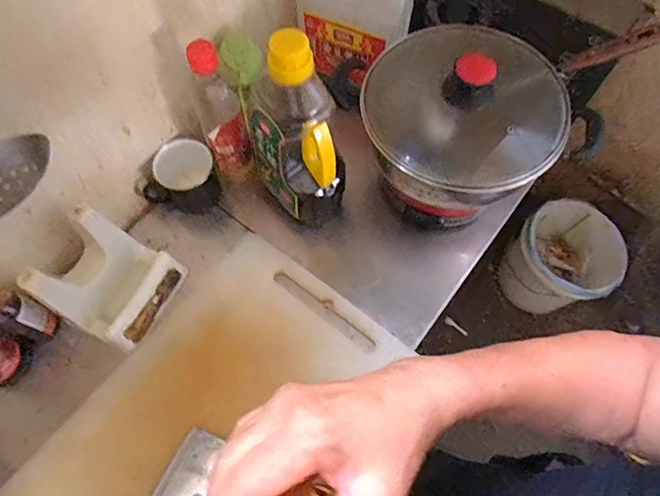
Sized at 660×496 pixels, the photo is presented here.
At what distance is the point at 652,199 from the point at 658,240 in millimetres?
105

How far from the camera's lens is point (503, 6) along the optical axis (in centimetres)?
89.7

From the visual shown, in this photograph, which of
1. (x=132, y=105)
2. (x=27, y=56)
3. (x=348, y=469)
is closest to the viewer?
(x=348, y=469)

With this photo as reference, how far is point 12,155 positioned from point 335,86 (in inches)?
20.46

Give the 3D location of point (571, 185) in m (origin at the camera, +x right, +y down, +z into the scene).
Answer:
(0.634, -0.165, 1.206)

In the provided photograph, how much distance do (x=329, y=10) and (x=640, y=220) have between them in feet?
3.247

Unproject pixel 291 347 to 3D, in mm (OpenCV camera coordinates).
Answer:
(-53, 137, 630)

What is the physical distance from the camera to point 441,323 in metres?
1.370

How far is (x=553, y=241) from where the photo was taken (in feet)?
4.479

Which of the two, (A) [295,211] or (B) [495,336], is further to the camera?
(B) [495,336]

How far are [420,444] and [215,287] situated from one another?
464 mm

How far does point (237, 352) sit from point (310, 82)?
14.23 inches

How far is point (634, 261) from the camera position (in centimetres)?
118.3

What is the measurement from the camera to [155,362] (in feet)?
1.976

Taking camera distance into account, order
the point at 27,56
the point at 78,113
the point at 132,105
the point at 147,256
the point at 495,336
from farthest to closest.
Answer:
the point at 495,336
the point at 147,256
the point at 132,105
the point at 78,113
the point at 27,56

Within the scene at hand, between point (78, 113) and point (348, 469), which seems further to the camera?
point (78, 113)

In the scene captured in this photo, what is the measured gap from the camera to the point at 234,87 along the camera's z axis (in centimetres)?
61.4

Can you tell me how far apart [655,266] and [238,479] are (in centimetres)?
123.3

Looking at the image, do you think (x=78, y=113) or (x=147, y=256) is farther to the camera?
(x=147, y=256)

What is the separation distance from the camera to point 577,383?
299 millimetres

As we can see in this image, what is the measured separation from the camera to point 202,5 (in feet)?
1.862

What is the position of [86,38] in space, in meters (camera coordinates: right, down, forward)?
(-0.257, -0.222, 0.485)

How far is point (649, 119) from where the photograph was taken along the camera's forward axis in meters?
1.022
